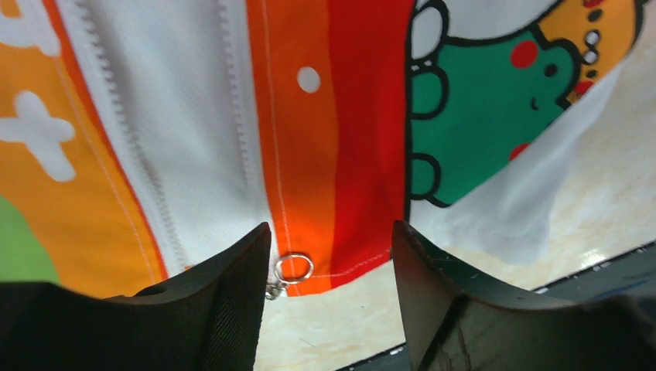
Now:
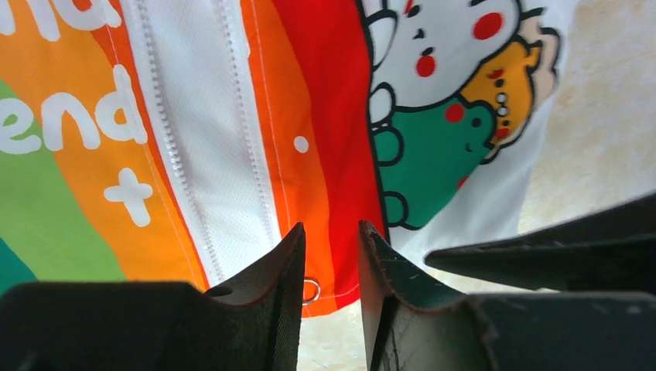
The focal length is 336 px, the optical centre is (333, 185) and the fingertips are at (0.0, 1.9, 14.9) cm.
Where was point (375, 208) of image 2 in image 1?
[398, 174]
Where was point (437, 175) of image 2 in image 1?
[485, 137]
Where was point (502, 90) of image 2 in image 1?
[596, 26]
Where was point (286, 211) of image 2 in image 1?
[277, 171]
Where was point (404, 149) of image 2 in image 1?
[449, 99]
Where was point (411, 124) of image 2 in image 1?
[463, 65]
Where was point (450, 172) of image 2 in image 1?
[503, 135]
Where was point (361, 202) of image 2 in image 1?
[381, 166]
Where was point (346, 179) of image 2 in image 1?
[365, 133]
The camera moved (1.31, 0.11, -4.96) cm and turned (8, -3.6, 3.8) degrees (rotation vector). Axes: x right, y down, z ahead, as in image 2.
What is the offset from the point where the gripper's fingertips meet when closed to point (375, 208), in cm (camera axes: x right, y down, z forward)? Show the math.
Same point in image 1: (398, 174)
Lens distortion: small
Corrected for the turn = (398, 174) rotated by (-8, 3.6, -3.8) degrees = (421, 216)
Shift in x = 421 − 375 = 46 px
Pixels from centre = 421 − 333 = 88 px
Depth = (focal length × move right − pixels from centre × move ahead) / shift = (336 × 1.31 − 88 × (-4.96)) / 46 = (440.16 − (-436.48)) / 46 = 876.64 / 46 = 19.1 cm
Right of the camera = (x − centre x) × depth / focal length = (375 − 333) × 19.1 / 336 = 2.4 cm
Down from the camera = (y − centre y) × depth / focal length = (208 − 185) × 19.1 / 336 = 1.3 cm
From the fingertips = (right, down, depth) − fingertips = (2.4, 1.3, 19.1) − (0.0, 1.9, 14.9) = (2.4, -0.6, 4.2) cm
Would the fingertips close on that exact spot? no
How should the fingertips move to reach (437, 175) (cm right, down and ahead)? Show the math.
Same point in image 1: (485, 137)
Lens distortion: small
Corrected for the turn = (485, 137) rotated by (-8, 3.6, -3.8) degrees = (507, 173)
Shift in x = 507 − 437 = 70 px
Pixels from centre = 507 − 333 = 174 px
Depth = (focal length × move right − pixels from centre × move ahead) / shift = (336 × 1.31 − 174 × (-4.96)) / 70 = (440.16 − (-863.04)) / 70 = 1303.2 / 70 = 18.6 cm
Right of the camera = (x − centre x) × depth / focal length = (437 − 333) × 18.6 / 336 = 5.8 cm
Down from the camera = (y − centre y) × depth / focal length = (175 − 185) × 18.6 / 336 = -0.6 cm
From the fingertips = (right, down, depth) − fingertips = (5.8, -0.6, 18.6) − (0.0, 1.9, 14.9) = (5.8, -2.5, 3.7) cm
Would the fingertips close on that exact spot? no
